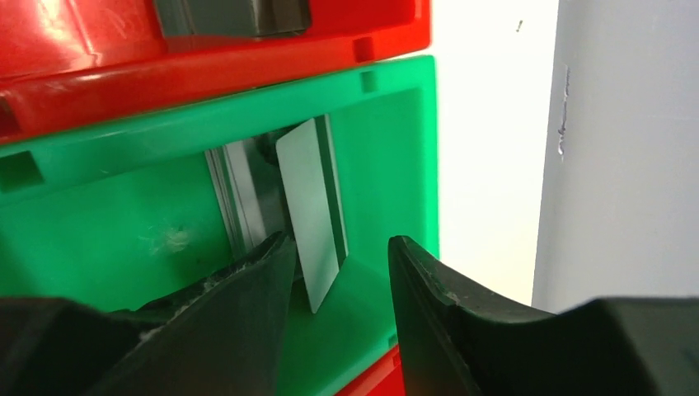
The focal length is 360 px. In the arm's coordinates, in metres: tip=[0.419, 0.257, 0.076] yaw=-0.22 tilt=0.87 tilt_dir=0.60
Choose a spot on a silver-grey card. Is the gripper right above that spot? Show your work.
Silver-grey card: pixel (311, 209)
Spot straight below the gripper: (304, 221)
Gap right in the image ≈ 0.006 m
Gap up in the image ≈ 0.004 m
Image right, in the arm's axes = (cos(yaw), sin(yaw)) = (cos(-0.22), sin(-0.22)) = (0.976, -0.218)
Image up, in the arm's axes = (-sin(yaw), cos(yaw)) = (0.218, 0.976)
Move = gap right · image right + gap up · image up = 0.006 · (0.976, -0.218) + 0.004 · (0.218, 0.976) = (0.007, 0.003) m
Target = tip + move = (0.419, 0.257) + (0.007, 0.003) = (0.426, 0.260) m
Distance to move = √(0.007² + 0.003²) = 0.008 m
Lined up (within 0.02 m)? 0.008 < 0.02, so yes
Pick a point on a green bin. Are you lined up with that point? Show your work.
Green bin: pixel (98, 222)
Spot straight below the gripper: (304, 221)
Gap right in the image ≈ -0.079 m
Gap up in the image ≈ 0.009 m
Image right, in the arm's axes = (cos(yaw), sin(yaw)) = (cos(-0.22), sin(-0.22)) = (0.976, -0.218)
Image up, in the arm's axes = (-sin(yaw), cos(yaw)) = (0.218, 0.976)
Move = gap right · image right + gap up · image up = -0.079 · (0.976, -0.218) + 0.009 · (0.218, 0.976) = (-0.075, 0.026) m
Target = tip + move = (0.419, 0.257) + (-0.075, 0.026) = (0.344, 0.283) m
Distance to move = √((-0.075)² + 0.026²) = 0.079 m
Lined up (within 0.02 m)? 0.079 ≥ 0.02, so no
